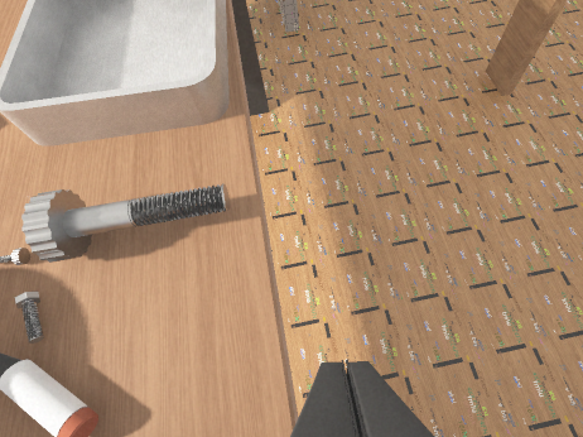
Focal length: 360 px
Checking: how far is the marker @ (44, 398) from my camera right now? (in m) Tell me briefly. 0.213 m, roughly.
Is the bolt @ (30, 315) nearer than 0.4 m to the camera or not? Yes
The marker @ (44, 398) is how far from the tray @ (119, 46)? (in m) Tell me briefly. Looks like 0.319 m.
How far from the camera would you say the tray @ (119, 46) is? (in m) Answer in a sentence. The tray @ (119, 46) sits about 0.367 m away.
Compare the depth of pixel (30, 20) and pixel (577, 368). Which is farther? Tell me briefly. Farther: pixel (577, 368)
Give me the range from the camera to pixel (410, 341). (in m) Answer in a sentence. It's about 1.005 m away.
how far away is pixel (154, 171) from the camera in this shot
(in m) Tell me briefly. 0.297 m, roughly.
